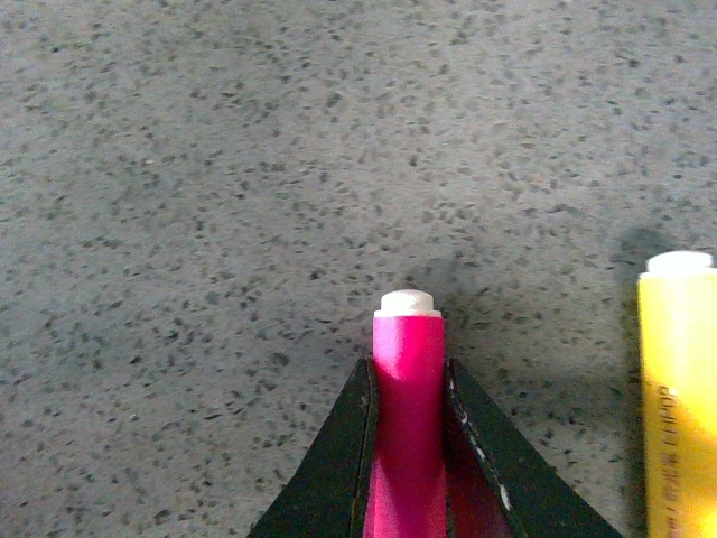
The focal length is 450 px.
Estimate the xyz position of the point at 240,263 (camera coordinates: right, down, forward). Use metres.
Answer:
(-0.029, -0.003, 0.110)

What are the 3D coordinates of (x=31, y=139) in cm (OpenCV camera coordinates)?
(-9.0, -3.7, 12.1)

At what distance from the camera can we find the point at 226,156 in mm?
115

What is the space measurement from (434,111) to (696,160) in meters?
0.06

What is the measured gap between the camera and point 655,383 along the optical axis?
0.09 metres

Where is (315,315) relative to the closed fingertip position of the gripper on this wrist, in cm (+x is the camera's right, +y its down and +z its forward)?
(-1.8, -1.3, 0.6)

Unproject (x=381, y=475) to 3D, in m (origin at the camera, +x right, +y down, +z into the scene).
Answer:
(0.004, 0.040, 0.089)

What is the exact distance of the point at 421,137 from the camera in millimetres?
112

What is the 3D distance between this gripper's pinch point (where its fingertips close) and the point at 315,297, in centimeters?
2.6

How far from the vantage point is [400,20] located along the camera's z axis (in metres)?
0.12

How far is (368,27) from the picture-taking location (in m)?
0.12

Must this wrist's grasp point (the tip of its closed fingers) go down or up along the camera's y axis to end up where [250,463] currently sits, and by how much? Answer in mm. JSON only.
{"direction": "down", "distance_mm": 21}

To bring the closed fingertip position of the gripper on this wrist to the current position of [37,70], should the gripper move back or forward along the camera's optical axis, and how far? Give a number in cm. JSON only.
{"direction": "forward", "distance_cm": 2.4}

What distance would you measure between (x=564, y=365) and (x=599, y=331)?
1.2 centimetres

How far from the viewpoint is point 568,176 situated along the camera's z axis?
0.354 feet

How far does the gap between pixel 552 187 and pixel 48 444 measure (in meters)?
0.14

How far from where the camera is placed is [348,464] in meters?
0.07

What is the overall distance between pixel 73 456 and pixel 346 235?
0.280 feet

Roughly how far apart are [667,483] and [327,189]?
0.10 m

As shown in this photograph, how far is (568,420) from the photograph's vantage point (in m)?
0.10

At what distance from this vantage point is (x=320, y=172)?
11.2 centimetres
